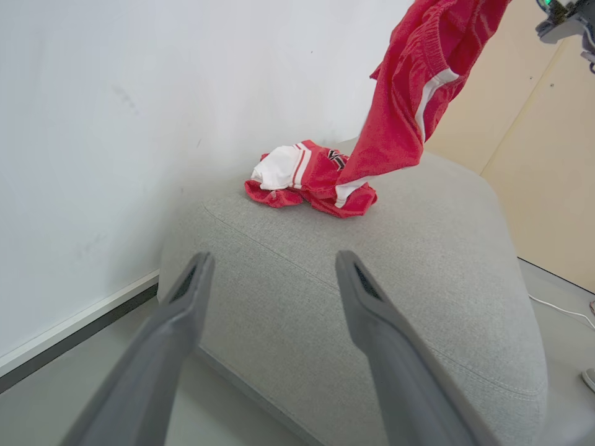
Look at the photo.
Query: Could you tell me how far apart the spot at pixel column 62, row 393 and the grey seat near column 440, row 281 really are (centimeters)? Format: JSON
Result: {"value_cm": 59.7}
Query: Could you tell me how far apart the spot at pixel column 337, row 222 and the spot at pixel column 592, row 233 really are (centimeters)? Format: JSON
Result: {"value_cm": 151.9}
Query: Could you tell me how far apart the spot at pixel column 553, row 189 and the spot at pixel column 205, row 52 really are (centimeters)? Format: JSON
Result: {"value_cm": 153.4}
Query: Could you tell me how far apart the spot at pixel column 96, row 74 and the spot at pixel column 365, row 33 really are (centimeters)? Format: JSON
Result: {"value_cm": 96.0}
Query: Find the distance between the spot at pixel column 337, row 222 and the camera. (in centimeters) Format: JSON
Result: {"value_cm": 45.1}
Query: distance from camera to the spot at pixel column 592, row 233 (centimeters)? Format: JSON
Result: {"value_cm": 137.1}
